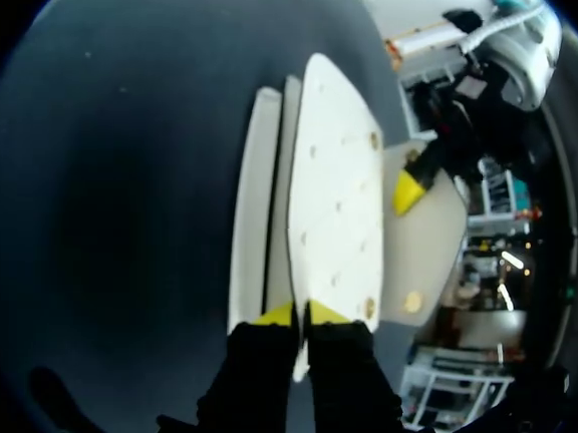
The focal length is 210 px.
[INFO] lens-to-point (367, 255) distance: 15.6 cm
[INFO] point (442, 256) distance from viewpoint: 13.7 cm
[INFO] sensor-to-point (407, 99) distance: 275.1 cm
[INFO] 3D dist point (196, 335) to point (442, 256): 18.9 cm
